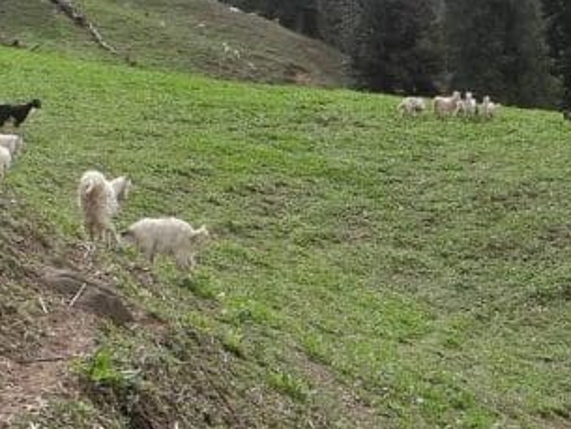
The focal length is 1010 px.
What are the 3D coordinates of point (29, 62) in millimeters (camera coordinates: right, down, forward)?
(-8198, -4958, 33642)

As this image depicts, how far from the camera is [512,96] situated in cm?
4545

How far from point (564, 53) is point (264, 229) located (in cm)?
3169

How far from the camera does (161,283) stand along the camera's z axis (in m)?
11.8

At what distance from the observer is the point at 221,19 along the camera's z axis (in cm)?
5342

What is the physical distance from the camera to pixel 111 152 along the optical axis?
21.9 meters

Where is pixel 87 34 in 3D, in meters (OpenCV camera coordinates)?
(-8.68, -8.00, 45.57)

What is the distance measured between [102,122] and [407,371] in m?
14.3

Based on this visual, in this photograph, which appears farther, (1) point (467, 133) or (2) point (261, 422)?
(1) point (467, 133)

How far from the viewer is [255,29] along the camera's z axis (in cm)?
5351

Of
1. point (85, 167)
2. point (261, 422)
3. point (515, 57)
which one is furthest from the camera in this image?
point (515, 57)

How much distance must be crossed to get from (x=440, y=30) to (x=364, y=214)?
28822 mm

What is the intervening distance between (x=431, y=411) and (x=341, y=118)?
682 inches

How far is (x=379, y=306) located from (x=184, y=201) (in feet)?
16.9

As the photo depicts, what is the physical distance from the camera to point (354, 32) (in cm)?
4922

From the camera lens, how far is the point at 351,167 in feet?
78.4

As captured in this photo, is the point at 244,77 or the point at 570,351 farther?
the point at 244,77

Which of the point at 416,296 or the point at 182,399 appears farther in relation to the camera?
the point at 416,296

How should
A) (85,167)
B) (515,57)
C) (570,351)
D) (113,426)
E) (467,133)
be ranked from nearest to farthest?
(113,426)
(570,351)
(85,167)
(467,133)
(515,57)

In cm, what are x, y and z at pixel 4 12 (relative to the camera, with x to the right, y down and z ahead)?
(-1264, -926, 4722)

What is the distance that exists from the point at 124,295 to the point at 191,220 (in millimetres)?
8836

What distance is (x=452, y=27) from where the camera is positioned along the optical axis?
1830 inches

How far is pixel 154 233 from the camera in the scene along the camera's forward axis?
12.9 m
